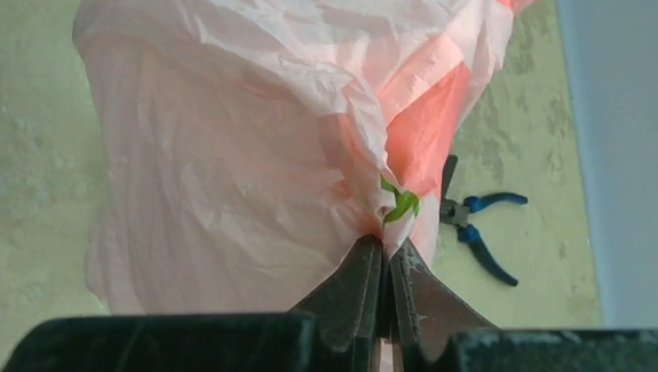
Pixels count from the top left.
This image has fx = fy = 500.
**Tell me how far into the scene the point at column 322, row 94 sits, measured from the camera.
a: 0.224 meters
b: 0.131 meters**
b: 0.131 meters

**Tell me how far into the scene the point at column 77, row 171 sits, measured from the camera.
a: 0.091 meters
b: 0.399 meters
c: 0.191 meters**
b: 0.399 meters

**Tell me how far into the scene the point at column 358, row 214 sits, measured from the camera.
a: 0.032 meters
b: 0.136 meters
c: 0.066 meters**
b: 0.136 meters

**Tell me how far into the scene the point at column 325, row 105 sits, measured from the camera.
a: 0.130 meters
b: 0.074 meters**
a: 0.130 meters

**Tell me how far into the scene the point at column 587, row 316 sits, measured from the camera.
a: 0.680 meters
b: 3.022 meters
c: 1.434 meters**
a: 0.680 meters

**Tell me how far into the scene the point at column 642, row 5 sits, measured from the camera.
a: 0.642 meters
b: 0.412 meters
c: 1.000 meters
d: 0.264 meters**
a: 0.642 meters

**Guess how far the point at column 224, row 228 is from the lens.
a: 0.164 meters
b: 0.092 meters**
a: 0.164 meters

**Say how far the point at column 642, row 5 is from the point at column 322, row 94.
a: 0.323 meters
b: 0.718 meters
c: 1.071 meters
d: 0.481 meters**
b: 0.718 meters

